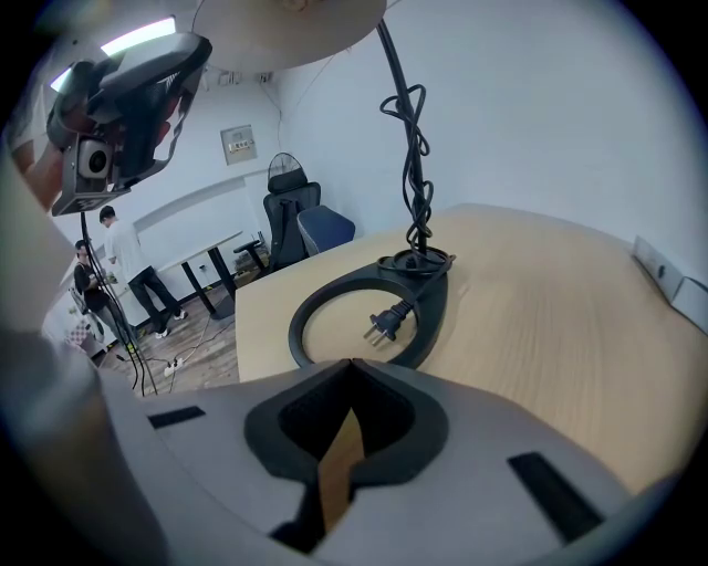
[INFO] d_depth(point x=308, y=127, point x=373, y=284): 124.3 centimeters.
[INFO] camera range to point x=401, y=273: 20.1 centimeters.
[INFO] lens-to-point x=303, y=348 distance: 14.8 centimeters.
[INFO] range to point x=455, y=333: 13.7 centimeters.
